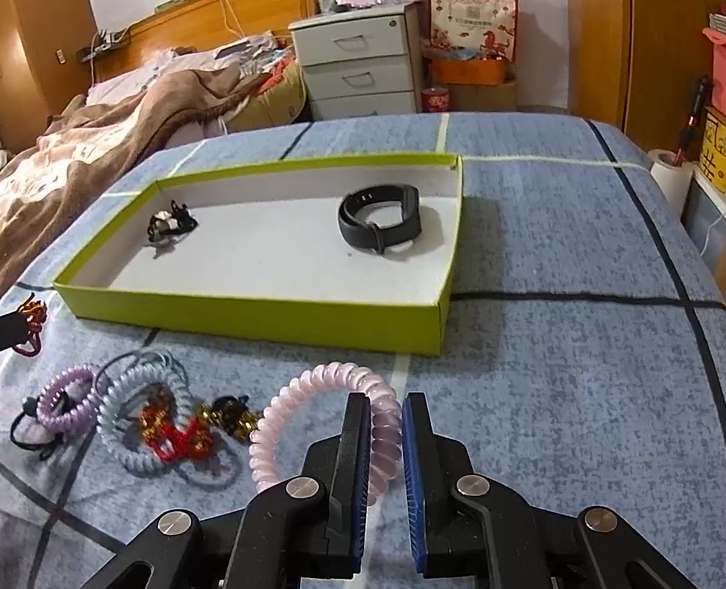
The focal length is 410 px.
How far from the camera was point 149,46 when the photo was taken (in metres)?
1.692

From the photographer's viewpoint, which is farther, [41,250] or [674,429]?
[41,250]

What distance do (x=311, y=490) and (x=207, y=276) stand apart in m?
0.221

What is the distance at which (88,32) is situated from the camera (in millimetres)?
1689

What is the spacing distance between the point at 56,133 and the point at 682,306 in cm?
208.5

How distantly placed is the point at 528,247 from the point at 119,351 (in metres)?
0.262

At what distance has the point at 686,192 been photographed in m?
0.801

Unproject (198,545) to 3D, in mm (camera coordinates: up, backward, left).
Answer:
(-44, -59, 30)

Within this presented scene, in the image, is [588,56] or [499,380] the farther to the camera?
[588,56]

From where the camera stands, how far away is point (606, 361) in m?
0.165

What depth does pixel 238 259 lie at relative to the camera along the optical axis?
0.896 feet

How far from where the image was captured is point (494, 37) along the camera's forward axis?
131.3 centimetres

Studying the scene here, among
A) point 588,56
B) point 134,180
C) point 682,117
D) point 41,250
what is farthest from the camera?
point 588,56

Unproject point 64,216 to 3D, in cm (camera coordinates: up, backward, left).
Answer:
(14.5, -60.3, 54.9)

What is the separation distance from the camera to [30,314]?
7.26 inches

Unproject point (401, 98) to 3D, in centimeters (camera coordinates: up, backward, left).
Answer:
(68.2, -132.3, -12.7)

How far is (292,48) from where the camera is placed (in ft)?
4.780

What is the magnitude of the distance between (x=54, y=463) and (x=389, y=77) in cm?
140.4

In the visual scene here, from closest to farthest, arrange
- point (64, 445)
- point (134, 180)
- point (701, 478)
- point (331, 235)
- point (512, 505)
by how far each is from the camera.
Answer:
point (512, 505), point (701, 478), point (64, 445), point (331, 235), point (134, 180)

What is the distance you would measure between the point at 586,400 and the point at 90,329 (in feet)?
1.008

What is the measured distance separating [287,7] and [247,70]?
0.421m

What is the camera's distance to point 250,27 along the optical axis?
154.3cm

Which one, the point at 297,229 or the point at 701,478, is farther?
the point at 297,229
